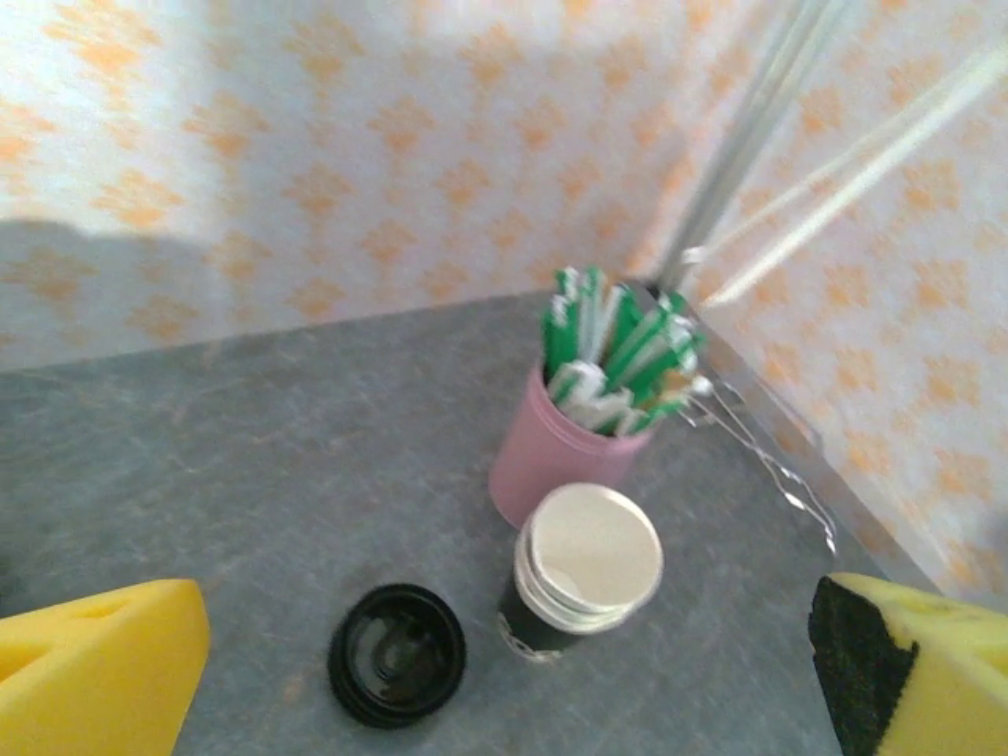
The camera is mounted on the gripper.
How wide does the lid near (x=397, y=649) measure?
9.2 centimeters

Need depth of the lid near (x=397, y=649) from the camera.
Roughly 43.4 centimeters from the viewpoint.

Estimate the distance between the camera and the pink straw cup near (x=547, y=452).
I'd say 47.6 centimeters.

